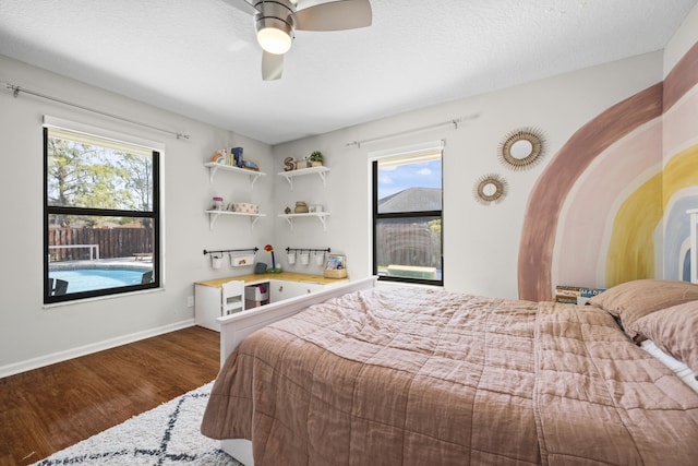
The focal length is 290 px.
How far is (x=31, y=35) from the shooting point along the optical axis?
77.2 inches

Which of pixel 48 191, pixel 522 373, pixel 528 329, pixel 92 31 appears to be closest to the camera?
pixel 522 373

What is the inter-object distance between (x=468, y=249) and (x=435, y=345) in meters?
1.83

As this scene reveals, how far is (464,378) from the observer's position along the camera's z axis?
0.99m

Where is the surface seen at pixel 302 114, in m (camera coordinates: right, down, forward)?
(-0.52, -1.34, 3.23)

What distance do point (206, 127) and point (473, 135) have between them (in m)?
3.09

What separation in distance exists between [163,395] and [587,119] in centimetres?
386

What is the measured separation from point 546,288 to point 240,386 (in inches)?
100

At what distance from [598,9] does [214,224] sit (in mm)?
3936

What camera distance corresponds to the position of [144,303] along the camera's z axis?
9.97 ft

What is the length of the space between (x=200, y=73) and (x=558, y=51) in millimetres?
2830

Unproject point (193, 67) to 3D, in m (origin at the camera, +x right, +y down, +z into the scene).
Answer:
(-1.26, -1.34, 2.33)

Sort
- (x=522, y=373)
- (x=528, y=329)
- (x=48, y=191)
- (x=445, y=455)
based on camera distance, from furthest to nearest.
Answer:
(x=48, y=191) > (x=528, y=329) > (x=522, y=373) > (x=445, y=455)

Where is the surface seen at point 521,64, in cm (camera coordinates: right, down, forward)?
(139, -135, 231)

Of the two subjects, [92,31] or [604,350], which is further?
[92,31]

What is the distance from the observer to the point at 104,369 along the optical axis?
2346mm

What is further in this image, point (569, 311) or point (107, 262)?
point (107, 262)

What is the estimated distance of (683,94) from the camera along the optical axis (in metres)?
1.87

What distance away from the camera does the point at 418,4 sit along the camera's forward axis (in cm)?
171

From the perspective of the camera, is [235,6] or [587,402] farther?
[235,6]

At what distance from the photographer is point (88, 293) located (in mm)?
2711

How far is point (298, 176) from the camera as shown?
4.15m

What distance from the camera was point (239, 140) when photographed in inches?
154
